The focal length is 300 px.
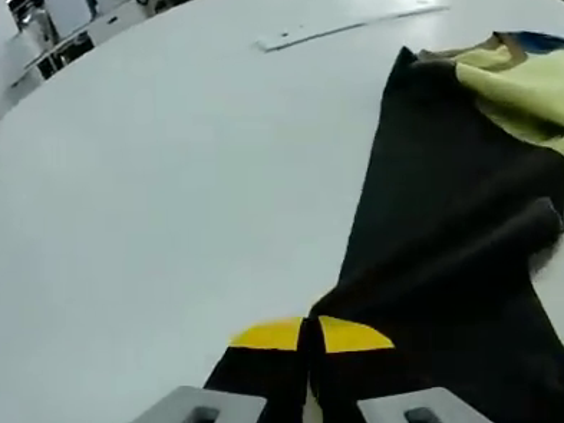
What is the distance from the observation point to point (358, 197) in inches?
6.37

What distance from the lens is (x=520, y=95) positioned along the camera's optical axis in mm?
144

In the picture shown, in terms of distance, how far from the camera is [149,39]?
49.8cm

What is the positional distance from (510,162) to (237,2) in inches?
23.64

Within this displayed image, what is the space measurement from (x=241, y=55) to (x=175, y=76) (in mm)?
84

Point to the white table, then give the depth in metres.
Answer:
[122,205], 0.205 metres

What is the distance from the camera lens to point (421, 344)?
4.02 inches

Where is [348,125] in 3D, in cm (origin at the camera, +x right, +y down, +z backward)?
(4.5, -5.9, -20.0)

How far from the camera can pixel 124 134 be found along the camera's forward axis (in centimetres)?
27.1

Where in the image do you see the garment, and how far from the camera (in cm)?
(467, 234), 11.7 cm

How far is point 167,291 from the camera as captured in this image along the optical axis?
154 mm

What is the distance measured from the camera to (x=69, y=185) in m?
0.24

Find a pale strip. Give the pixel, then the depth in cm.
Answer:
(345, 26), 31.0 cm

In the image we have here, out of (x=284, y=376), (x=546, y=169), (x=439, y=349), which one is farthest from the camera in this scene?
(x=546, y=169)

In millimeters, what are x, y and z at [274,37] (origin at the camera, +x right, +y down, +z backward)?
(-12, -207, -323)

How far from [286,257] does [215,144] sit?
0.370 ft

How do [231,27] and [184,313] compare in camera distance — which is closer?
[184,313]

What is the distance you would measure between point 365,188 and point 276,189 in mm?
52

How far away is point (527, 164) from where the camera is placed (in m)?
0.13

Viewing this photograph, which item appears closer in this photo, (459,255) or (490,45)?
(459,255)
